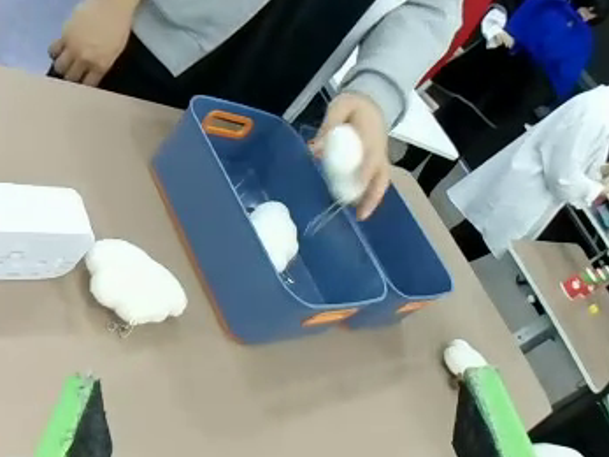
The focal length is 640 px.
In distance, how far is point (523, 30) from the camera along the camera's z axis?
3.296 m

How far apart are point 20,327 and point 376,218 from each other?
61.8cm

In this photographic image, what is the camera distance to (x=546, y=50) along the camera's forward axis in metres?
3.268

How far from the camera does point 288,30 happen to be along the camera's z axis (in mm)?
858

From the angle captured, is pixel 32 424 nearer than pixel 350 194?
Yes

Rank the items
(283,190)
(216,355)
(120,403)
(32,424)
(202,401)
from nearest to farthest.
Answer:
(32,424) < (120,403) < (202,401) < (216,355) < (283,190)

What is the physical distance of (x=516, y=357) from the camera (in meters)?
1.167

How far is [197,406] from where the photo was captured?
0.553 metres

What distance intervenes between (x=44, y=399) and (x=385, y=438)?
420 millimetres

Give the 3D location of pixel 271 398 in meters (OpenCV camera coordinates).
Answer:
(-0.033, 0.172, 0.629)

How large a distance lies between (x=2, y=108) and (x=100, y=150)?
4.73 inches

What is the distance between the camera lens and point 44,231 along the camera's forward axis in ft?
1.474

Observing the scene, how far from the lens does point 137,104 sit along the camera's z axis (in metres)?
0.772

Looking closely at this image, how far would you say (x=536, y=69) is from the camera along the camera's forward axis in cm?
343.3

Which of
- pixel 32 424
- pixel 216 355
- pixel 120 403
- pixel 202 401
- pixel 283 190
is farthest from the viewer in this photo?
pixel 283 190

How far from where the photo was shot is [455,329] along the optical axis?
1043 mm

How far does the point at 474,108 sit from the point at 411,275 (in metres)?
2.989

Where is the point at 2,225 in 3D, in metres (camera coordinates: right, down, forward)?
(-0.216, -0.001, 0.422)

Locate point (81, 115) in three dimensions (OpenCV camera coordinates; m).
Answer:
(-0.250, -0.127, 0.679)

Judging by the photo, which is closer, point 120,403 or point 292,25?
point 120,403

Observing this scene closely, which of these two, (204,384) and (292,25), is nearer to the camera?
(204,384)

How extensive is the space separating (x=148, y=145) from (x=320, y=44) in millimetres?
304

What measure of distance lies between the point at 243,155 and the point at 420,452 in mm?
446
